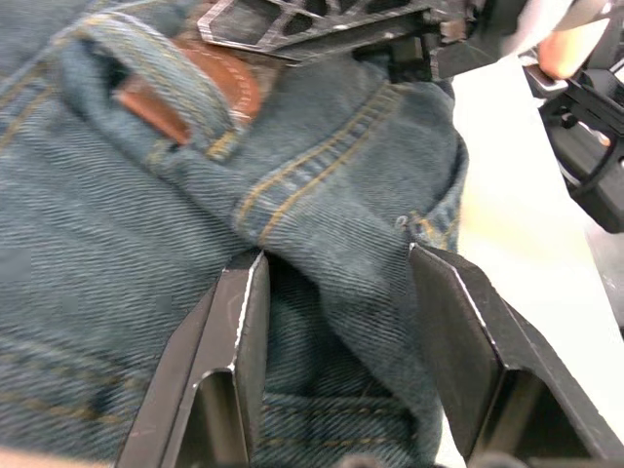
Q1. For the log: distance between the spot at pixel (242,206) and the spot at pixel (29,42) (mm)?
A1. 79

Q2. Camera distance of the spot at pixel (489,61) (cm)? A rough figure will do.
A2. 14

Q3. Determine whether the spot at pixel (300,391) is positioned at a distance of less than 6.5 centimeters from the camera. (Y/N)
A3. N

